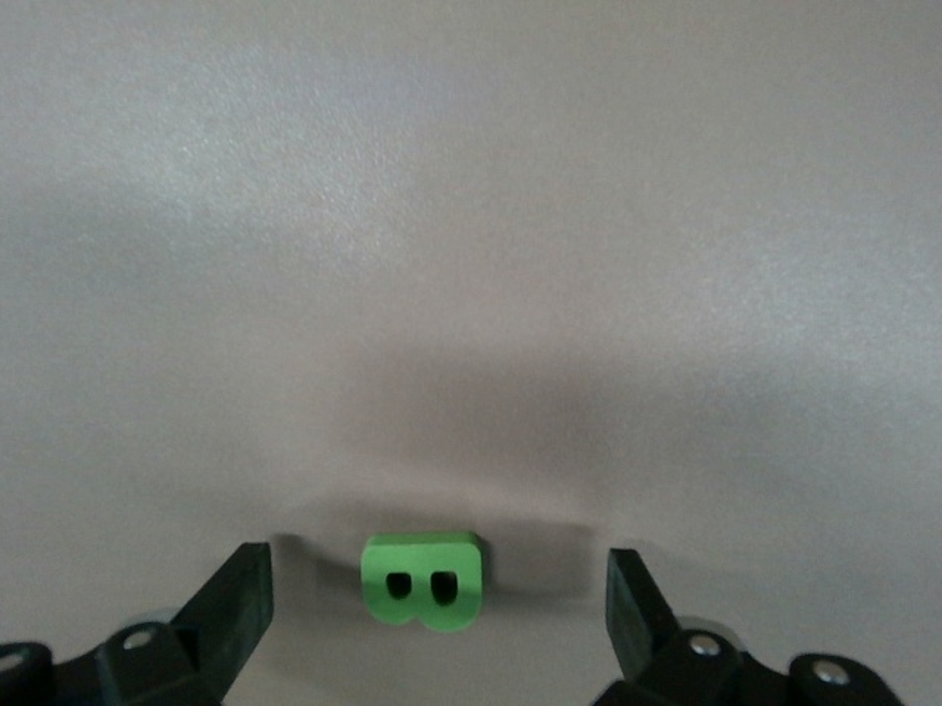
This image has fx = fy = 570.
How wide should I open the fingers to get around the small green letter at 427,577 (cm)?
Around 3.1 cm, I'd say.

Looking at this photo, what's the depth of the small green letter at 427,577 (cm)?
Estimated at 14.6 cm.

